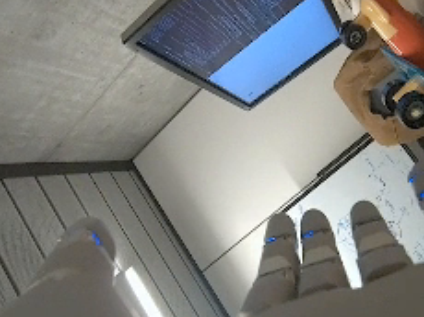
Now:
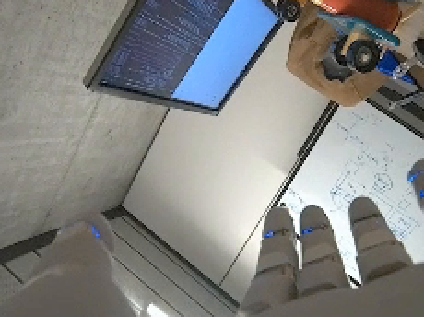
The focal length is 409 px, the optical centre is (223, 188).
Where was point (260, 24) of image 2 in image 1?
[319, 37]
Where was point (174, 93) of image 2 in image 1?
[211, 76]
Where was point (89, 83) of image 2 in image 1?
[127, 38]
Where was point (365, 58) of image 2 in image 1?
[417, 113]
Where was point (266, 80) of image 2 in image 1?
[307, 93]
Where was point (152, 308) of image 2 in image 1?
[130, 272]
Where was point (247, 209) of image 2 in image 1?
[251, 209]
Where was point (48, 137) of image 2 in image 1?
[79, 72]
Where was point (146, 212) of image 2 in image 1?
[154, 176]
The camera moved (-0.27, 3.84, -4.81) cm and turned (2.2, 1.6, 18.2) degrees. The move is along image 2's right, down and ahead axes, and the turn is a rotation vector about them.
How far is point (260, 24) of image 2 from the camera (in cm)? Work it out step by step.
Match in image 1: (319, 37)
Lens distortion: small, but non-square pixels can throw off triangulation
Estimated depth ≈ 121.0 cm
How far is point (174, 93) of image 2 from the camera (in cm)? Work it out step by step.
Match in image 1: (211, 76)
Lens distortion: small, but non-square pixels can throw off triangulation
Estimated depth ≈ 111.0 cm
